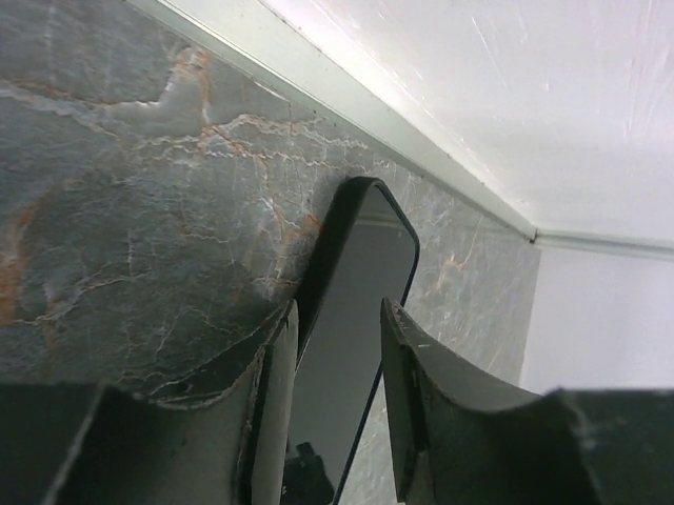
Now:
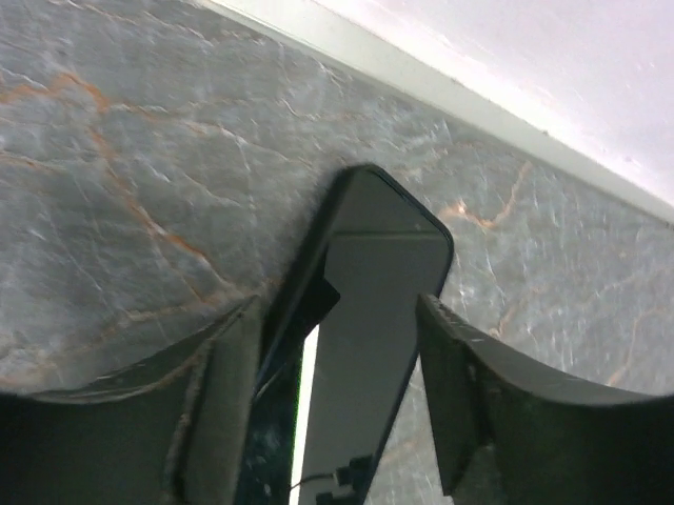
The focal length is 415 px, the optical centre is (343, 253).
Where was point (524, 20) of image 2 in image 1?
[518, 144]
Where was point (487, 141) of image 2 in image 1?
[466, 206]
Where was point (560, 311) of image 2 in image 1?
[481, 317]
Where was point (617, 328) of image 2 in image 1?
[502, 321]
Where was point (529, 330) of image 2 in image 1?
[467, 334]
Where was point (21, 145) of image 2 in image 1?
[284, 273]
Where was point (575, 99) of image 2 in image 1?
[515, 174]
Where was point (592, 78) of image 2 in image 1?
[533, 169]
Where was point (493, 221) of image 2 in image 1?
[462, 263]
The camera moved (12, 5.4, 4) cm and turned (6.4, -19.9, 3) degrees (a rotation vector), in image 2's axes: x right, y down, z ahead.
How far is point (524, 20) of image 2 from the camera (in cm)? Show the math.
In image 1: (518, 144)
Lens distortion: small
Corrected for the turn = (518, 144) rotated by (-6.4, 19.9, -3) degrees = (711, 157)
Disparity in x = 711 − 524 = 187 px
Pixels from centre = 711 − 343 = 368 px
Depth = (focal length × move right − pixels from centre × move ahead) / disparity = (415 × 12 − 368 × 4) / 187 = (4980 − 1472) / 187 = 3508 / 187 = 18.8 cm
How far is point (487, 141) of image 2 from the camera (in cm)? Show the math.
In image 1: (466, 206)
Lens distortion: small
Corrected for the turn = (466, 206) rotated by (-6.4, 19.9, -3) degrees = (645, 237)
Disparity in x = 645 − 487 = 158 px
Pixels from centre = 645 − 343 = 302 px
Depth = (focal length × move right − pixels from centre × move ahead) / disparity = (415 × 12 − 302 × 4) / 158 = (4980 − 1208) / 158 = 3772 / 158 = 23.9 cm
